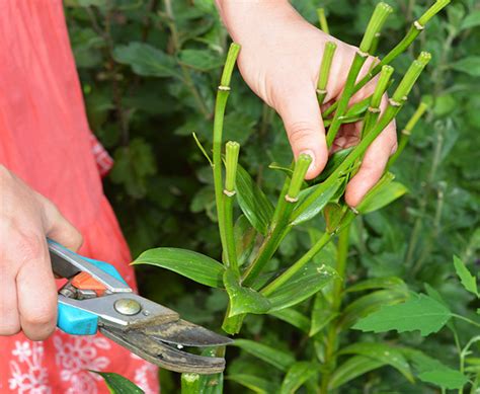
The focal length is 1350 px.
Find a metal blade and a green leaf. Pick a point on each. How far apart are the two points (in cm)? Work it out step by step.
Metal blade: at (163, 352), depth: about 87.8 cm
Green leaf: at (408, 317), depth: about 93.2 cm
Gap across the image: about 16.7 cm
Depth gap = 93.2 - 87.8 = 5.4 cm
Total distance = sqrt(gap across the image^2 + depth gap^2) = sqrt(16.7^2 + 5.4^2) = 17.6 cm
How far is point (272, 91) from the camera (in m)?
0.933
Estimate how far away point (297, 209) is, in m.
0.858
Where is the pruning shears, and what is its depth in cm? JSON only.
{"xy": [127, 315], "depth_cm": 90.1}
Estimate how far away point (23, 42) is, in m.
1.052
